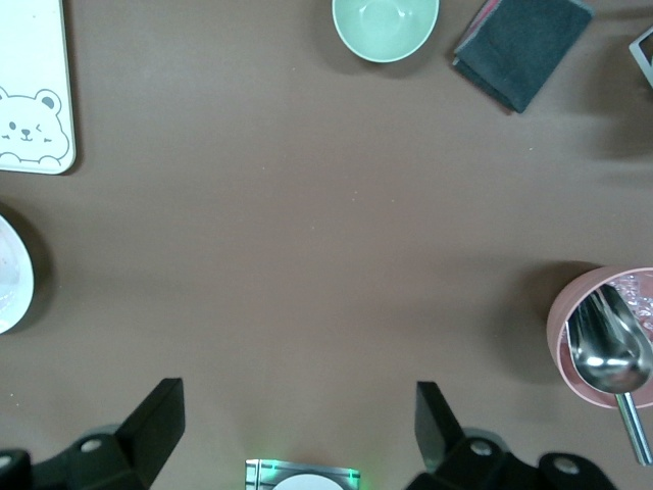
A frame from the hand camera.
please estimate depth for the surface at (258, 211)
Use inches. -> roughly 22.0 in
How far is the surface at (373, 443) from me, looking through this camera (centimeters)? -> roughly 65.0 cm
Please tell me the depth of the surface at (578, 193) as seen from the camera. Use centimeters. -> roughly 53.8 cm
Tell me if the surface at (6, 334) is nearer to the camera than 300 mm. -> nope
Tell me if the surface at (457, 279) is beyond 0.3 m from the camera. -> yep
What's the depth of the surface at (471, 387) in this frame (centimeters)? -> roughly 61.8 cm
